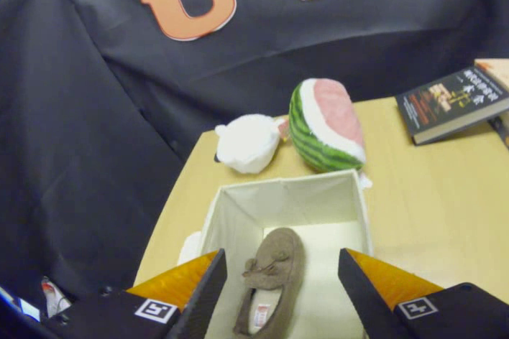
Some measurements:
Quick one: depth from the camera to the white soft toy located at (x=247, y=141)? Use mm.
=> About 492 millimetres.
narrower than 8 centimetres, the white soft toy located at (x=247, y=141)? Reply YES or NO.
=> NO.
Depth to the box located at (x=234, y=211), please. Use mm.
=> About 309 millimetres.
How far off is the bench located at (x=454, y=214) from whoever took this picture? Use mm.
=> About 312 millimetres.
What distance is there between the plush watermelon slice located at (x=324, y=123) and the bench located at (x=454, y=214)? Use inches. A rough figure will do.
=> About 12 inches.
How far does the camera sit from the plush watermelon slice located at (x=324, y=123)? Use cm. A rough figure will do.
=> About 41 centimetres.
